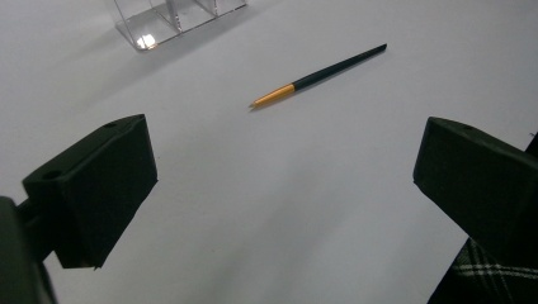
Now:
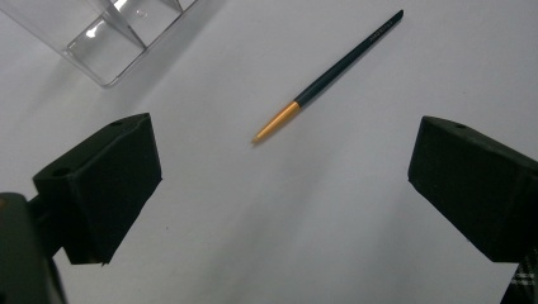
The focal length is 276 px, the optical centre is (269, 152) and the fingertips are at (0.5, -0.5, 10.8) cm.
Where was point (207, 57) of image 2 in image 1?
[227, 47]
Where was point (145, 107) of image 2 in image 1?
[167, 71]
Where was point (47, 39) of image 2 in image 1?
[114, 12]
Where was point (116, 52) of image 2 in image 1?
[157, 31]
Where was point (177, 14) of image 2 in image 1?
[211, 17]
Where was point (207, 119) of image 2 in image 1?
[216, 86]
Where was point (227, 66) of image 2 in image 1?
[242, 55]
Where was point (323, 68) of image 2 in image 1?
[319, 69]
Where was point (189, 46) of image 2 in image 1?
[215, 38]
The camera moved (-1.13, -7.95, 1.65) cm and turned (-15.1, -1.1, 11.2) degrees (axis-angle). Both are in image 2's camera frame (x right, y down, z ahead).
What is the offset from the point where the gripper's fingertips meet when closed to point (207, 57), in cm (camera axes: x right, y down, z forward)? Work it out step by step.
Match in image 1: (227, 47)
Lens distortion: small
Corrected for the turn = (227, 47) rotated by (15.1, 1.1, -11.2) degrees = (196, -35)
Shift in y = -35 − 57 = -92 px
Pixels from centre = -35 − 152 = -187 px
Depth = (focal length × move down − pixels from centre × move ahead) / shift = (276 × (-7.95) − (-187) × 1.65) / (-92) = (-2194.2 − (-308.55)) / (-92) = -1885.65 / (-92) = 20.5 cm
Right of the camera = (x − centre x) × depth / focal length = (207 − 269) × 20.5 / 276 = -4.6 cm
Down from the camera = (y − centre y) × depth / focal length = (57 − 152) × 20.5 / 276 = -7.1 cm
Offset = (right, down, depth) − fingertips = (-4.6, -7.1, 20.5) − (0.5, -0.5, 10.8) = (-5.1, -6.6, 9.7) cm
Between the fingers? no
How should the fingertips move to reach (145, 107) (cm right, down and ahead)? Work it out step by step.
Match in image 1: (167, 71)
Lens distortion: small
Corrected for the turn = (167, 71) rotated by (15.1, 1.1, -11.2) degrees = (139, 9)
Shift in y = 9 − 107 = -98 px
Pixels from centre = 9 − 152 = -143 px
Depth = (focal length × move down − pixels from centre × move ahead) / shift = (276 × (-7.95) − (-143) × 1.65) / (-98) = (-2194.2 − (-235.95)) / (-98) = -1958.25 / (-98) = 20.0 cm
Right of the camera = (x − centre x) × depth / focal length = (145 − 269) × 20.0 / 276 = -9.0 cm
Down from the camera = (y − centre y) × depth / focal length = (107 − 152) × 20.0 / 276 = -3.3 cm
Offset = (right, down, depth) − fingertips = (-9.0, -3.3, 20.0) − (0.5, -0.5, 10.8) = (-9.5, -2.8, 9.2) cm
Between the fingers? no
